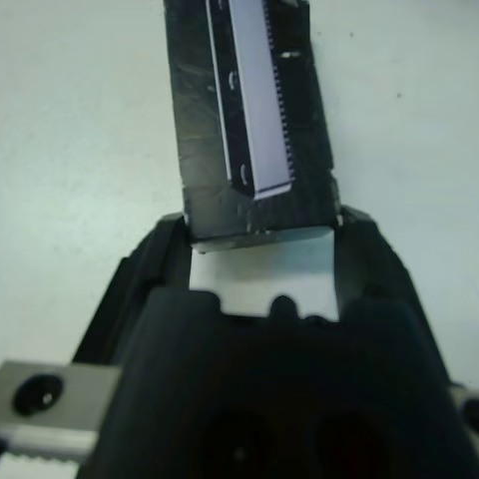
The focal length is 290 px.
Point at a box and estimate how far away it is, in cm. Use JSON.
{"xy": [258, 182], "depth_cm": 10.6}
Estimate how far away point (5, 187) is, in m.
0.141
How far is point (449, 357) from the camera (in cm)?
14.2
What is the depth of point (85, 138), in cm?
15.2
